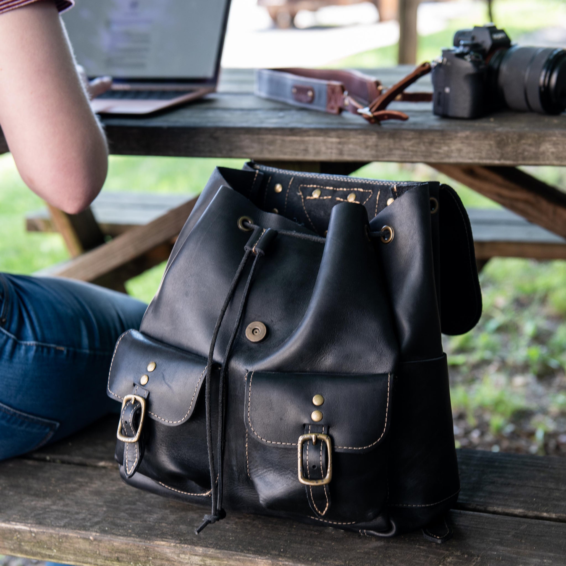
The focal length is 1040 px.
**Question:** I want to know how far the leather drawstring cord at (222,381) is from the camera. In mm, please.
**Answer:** 941

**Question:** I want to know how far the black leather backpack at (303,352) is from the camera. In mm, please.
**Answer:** 923

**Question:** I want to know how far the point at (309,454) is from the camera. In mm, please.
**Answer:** 902

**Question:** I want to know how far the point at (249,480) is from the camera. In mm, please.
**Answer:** 954

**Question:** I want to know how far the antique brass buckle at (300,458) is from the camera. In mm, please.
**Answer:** 903

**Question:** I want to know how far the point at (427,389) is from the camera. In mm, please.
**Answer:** 932

